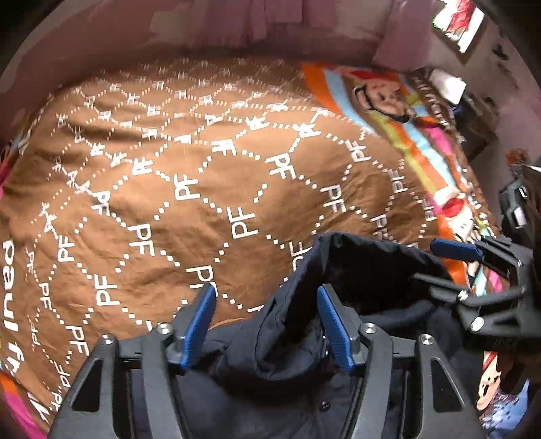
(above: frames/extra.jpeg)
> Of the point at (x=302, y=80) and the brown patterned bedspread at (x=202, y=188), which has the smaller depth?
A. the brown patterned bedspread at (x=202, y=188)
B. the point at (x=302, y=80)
A.
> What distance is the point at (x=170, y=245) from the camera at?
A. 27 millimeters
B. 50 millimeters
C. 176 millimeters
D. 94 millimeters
C.
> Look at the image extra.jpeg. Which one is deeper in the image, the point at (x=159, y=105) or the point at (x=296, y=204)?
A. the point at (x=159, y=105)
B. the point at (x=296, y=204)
A.
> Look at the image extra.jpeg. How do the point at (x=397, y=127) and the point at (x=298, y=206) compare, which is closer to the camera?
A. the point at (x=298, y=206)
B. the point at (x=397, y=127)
A.
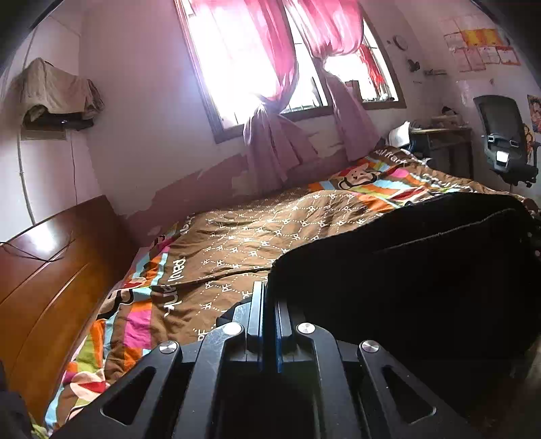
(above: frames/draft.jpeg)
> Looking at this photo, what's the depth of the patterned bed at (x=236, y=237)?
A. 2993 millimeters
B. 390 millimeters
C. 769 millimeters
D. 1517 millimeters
C.
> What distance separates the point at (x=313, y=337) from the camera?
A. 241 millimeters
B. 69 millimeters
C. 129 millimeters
B.
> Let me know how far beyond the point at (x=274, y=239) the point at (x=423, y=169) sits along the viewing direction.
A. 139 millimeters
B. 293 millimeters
B.
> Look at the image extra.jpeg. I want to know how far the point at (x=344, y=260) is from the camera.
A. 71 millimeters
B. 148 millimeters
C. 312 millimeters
B.
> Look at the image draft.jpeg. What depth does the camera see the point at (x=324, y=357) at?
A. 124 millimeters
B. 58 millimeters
B.
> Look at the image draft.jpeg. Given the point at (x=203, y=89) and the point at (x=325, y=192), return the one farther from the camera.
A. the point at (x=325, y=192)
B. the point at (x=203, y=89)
B.
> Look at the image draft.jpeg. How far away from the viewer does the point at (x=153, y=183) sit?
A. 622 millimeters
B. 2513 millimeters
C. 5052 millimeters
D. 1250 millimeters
D.
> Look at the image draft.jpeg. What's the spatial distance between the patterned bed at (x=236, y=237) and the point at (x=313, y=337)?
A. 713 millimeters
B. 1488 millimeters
A.
